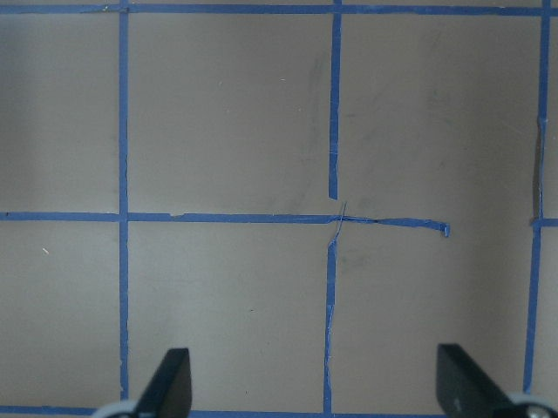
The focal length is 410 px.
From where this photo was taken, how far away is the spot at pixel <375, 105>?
46.3 centimeters.
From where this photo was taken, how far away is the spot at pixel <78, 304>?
48.2 centimeters.
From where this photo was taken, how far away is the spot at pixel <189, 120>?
46.7 centimeters.
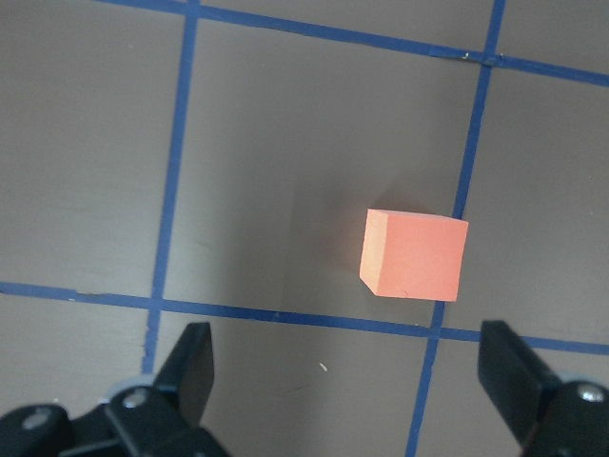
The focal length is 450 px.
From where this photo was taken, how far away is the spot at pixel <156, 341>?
37.9 centimeters.
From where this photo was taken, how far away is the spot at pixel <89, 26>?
34.6 centimeters.
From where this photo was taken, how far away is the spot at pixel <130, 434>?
8.8 centimeters.
